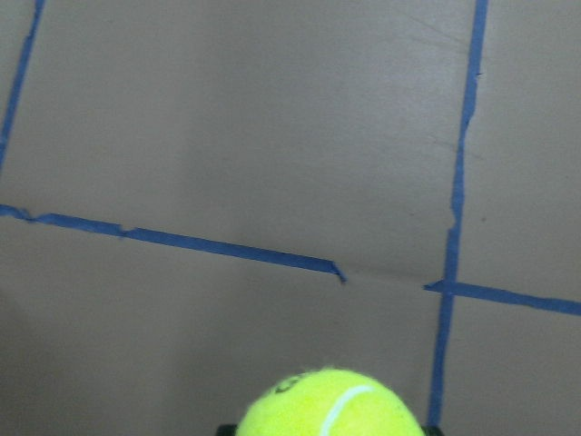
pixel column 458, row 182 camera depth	13 inches
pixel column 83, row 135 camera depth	15 inches
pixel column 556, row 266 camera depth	13 inches
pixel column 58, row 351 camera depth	14 inches
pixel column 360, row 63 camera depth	14 inches
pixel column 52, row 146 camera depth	15 inches
